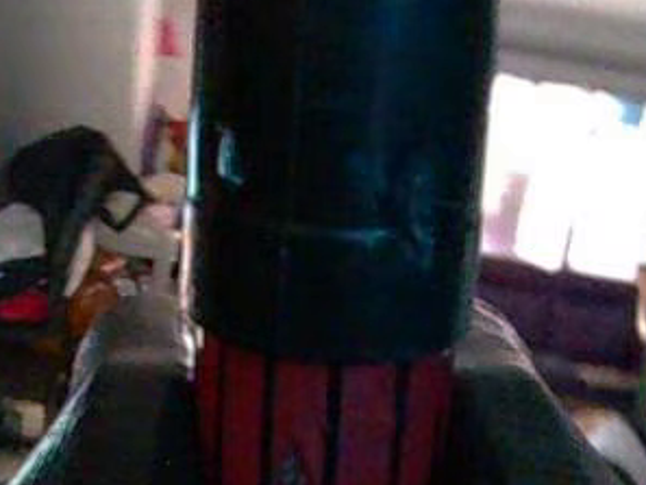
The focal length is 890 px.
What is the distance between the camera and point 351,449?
6.5 cm

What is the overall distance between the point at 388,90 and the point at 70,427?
37 mm

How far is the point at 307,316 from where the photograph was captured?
0.203 feet

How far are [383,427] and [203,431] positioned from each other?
1.5 centimetres

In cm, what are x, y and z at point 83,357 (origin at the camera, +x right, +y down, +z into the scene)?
(-2.3, 1.1, 8.1)

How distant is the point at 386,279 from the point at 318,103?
0.013 metres

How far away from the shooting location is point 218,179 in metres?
0.063

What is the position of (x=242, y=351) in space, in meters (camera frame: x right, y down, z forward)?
(-0.006, 0.008, 0.064)

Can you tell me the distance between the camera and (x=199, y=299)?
66 millimetres

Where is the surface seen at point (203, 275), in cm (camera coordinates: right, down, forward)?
(-0.9, 0.2, 6.6)

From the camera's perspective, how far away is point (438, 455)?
0.064 m

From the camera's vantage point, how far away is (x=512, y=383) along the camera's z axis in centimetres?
6.4

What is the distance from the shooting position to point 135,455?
65 millimetres

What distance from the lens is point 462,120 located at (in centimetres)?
6.1

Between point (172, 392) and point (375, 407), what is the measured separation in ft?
0.056

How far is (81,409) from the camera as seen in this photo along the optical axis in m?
0.070
